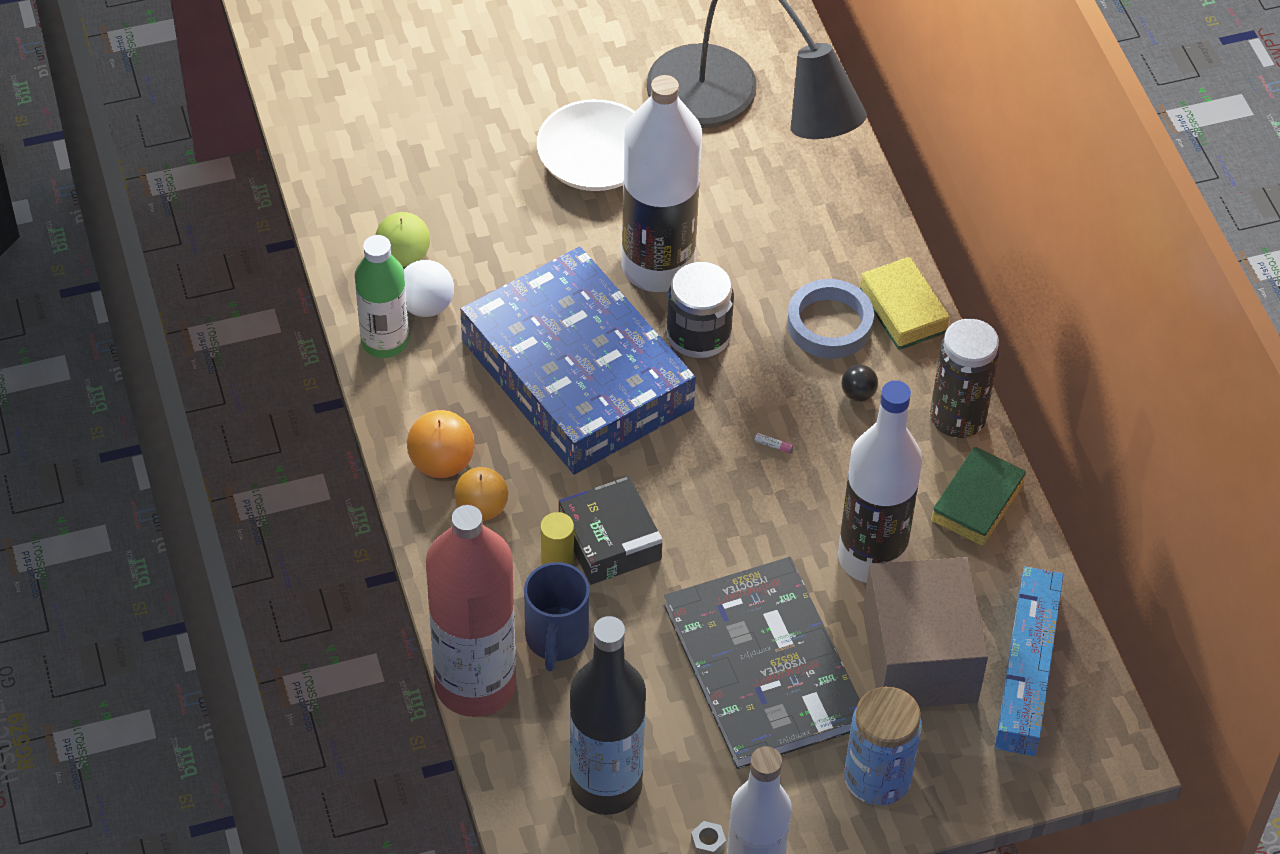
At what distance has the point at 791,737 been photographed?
121.01 inches

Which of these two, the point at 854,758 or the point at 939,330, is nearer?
the point at 854,758

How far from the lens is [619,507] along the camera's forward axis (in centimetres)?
321.9

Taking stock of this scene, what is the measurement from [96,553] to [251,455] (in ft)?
0.931

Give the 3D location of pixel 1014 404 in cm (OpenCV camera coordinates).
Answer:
(46.9, -2.8, 364.3)

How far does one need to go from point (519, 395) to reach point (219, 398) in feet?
4.270

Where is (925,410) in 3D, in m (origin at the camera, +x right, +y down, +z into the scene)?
(0.330, -0.019, 3.359)

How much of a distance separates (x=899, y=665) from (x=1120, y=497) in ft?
1.455

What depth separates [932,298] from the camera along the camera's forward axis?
3.418 metres

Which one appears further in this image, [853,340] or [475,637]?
[853,340]

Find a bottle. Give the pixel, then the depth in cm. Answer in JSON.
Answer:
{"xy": [471, 616], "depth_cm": 294.7}

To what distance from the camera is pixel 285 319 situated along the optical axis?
181.68 inches

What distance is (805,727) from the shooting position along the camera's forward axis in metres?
3.081

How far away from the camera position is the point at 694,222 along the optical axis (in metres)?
3.392

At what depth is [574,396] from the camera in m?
3.284

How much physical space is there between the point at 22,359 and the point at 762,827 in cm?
207.0

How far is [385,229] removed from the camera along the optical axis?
343.4 cm

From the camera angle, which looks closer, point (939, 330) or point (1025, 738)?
point (1025, 738)
